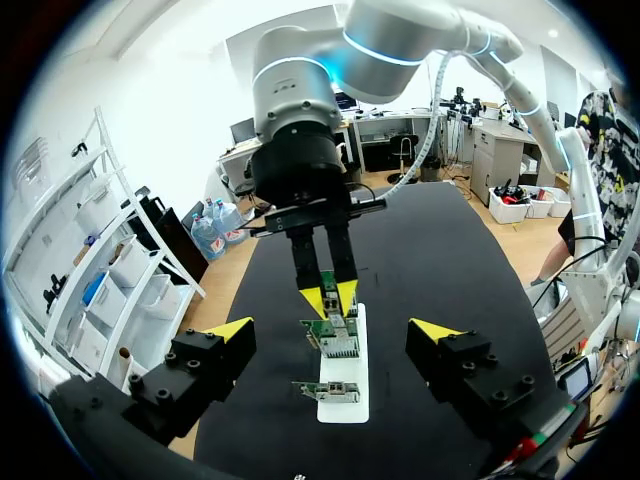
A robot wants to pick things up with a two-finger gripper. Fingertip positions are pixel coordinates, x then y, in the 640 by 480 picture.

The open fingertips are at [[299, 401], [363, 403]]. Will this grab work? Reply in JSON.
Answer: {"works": false, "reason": "slips"}

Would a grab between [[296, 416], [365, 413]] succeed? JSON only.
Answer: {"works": false, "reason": "misses"}

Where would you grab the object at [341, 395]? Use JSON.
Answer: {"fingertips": [[330, 378], [330, 404]]}

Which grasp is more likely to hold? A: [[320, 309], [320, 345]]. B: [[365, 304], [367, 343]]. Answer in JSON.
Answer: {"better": "A", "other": "misses"}

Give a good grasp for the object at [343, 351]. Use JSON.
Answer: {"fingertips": [[304, 335], [333, 306]]}

